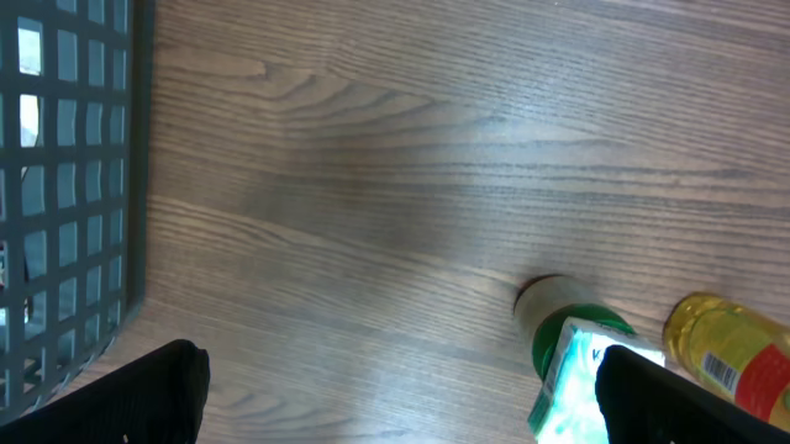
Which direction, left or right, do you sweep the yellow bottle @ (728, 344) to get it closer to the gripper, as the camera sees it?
left
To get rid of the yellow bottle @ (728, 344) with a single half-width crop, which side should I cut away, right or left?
right
